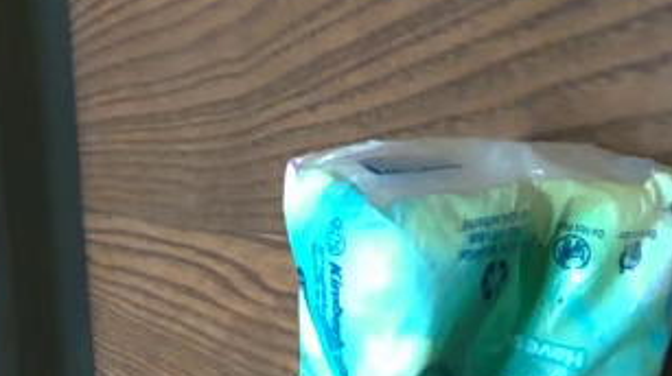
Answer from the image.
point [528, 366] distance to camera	93 millimeters
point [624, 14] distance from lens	104 millimeters
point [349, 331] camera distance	79 millimeters
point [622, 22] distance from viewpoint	104 millimeters
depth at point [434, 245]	77 millimeters
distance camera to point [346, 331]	79 millimeters
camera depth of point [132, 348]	297 millimeters
